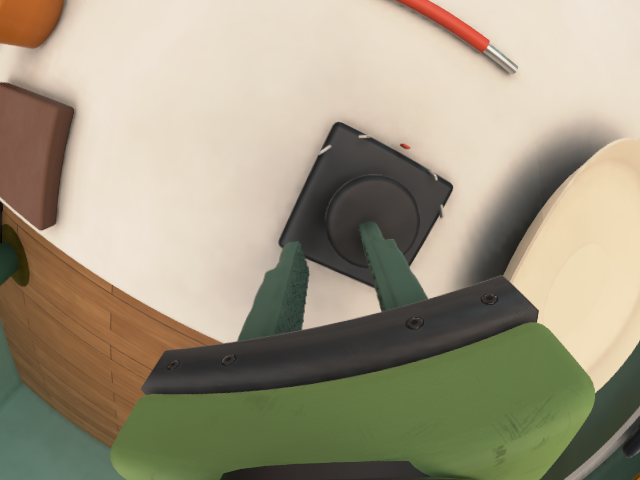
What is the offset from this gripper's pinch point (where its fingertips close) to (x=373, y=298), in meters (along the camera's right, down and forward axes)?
(0.037, 0.044, 0.052)

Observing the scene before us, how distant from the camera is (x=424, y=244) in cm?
22.2

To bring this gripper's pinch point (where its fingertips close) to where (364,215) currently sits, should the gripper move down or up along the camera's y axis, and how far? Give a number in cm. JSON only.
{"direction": "up", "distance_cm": 2.1}

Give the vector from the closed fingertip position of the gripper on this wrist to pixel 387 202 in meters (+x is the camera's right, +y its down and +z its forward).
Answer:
(0.034, -0.030, -0.010)

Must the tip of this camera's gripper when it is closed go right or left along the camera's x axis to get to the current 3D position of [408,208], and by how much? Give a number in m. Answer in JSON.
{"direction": "right", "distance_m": 0.048}

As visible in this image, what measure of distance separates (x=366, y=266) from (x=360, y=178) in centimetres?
5.9

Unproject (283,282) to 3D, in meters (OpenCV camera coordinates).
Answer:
(-0.017, 0.020, 0.133)

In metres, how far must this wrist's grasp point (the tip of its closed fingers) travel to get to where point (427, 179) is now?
0.087

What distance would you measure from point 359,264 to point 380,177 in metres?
0.059

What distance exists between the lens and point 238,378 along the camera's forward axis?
63 mm

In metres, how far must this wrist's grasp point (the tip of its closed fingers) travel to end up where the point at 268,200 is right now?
0.065

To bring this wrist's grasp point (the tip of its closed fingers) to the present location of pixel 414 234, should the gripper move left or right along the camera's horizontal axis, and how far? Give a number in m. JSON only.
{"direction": "right", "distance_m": 0.054}

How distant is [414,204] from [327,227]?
58mm

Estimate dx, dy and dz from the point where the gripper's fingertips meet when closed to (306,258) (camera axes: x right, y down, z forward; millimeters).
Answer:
(-19, 8, 32)

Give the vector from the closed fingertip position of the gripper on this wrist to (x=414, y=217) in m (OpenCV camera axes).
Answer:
(0.053, -0.021, -0.007)

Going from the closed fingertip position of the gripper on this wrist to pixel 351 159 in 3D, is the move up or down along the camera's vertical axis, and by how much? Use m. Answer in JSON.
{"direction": "up", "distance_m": 0.062}

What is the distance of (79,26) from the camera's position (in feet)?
0.497

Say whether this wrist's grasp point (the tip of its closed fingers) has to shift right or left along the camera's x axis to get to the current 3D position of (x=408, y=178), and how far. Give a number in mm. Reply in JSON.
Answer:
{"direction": "right", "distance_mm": 55}

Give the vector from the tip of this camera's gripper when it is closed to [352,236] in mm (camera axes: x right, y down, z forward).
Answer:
(12, -8, -3)

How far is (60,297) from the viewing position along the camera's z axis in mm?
1144
